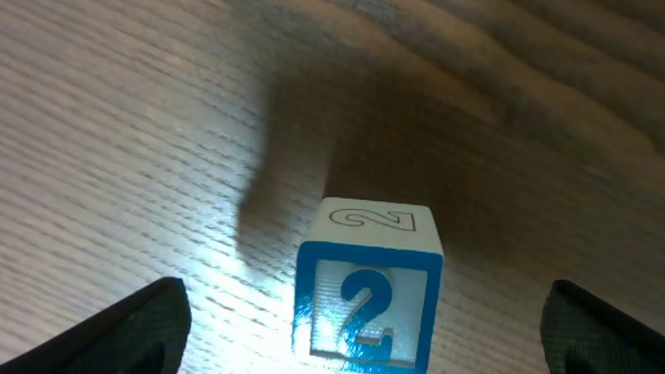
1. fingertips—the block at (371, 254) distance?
0.7 inches
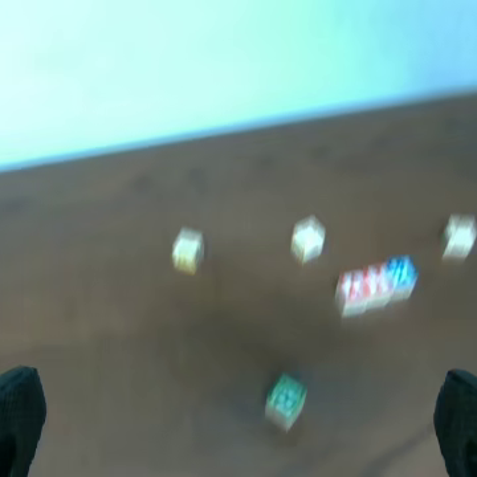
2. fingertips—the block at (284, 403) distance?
14.0 inches
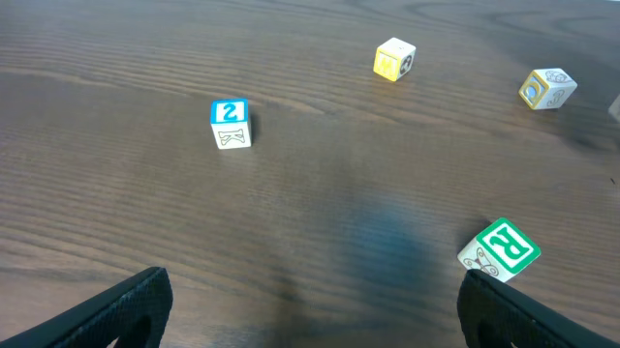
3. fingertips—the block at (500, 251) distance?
5.9 inches
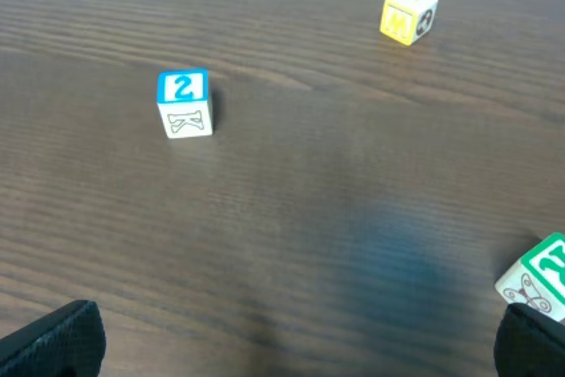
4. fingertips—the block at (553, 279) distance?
5.9 inches
